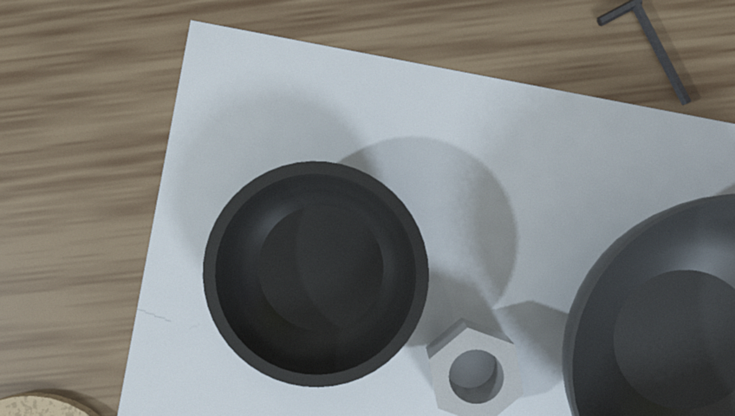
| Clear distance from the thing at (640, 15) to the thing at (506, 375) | 4.4 inches |
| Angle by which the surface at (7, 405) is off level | 0 deg |
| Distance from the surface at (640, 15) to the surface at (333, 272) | 6.1 inches |
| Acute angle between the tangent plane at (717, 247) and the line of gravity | 54 deg |
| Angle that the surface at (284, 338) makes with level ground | 47 deg |
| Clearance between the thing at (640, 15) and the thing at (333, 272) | 4.2 inches |
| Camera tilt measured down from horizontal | 88 deg |
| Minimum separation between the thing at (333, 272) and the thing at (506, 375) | 0.5 inches |
